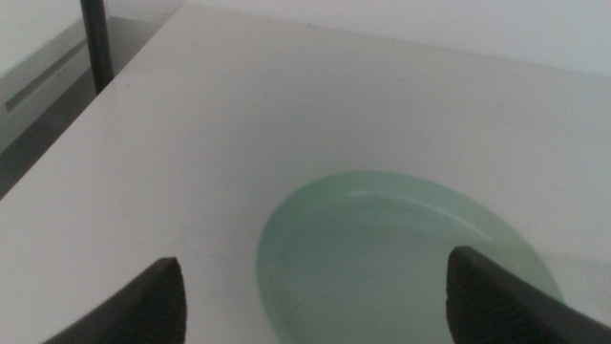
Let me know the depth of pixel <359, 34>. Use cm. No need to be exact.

60 cm

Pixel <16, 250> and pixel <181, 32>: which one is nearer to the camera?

Pixel <16, 250>

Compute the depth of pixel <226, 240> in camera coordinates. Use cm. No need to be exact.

28 cm

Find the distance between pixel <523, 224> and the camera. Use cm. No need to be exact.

33 cm

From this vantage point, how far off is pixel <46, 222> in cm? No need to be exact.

27 cm

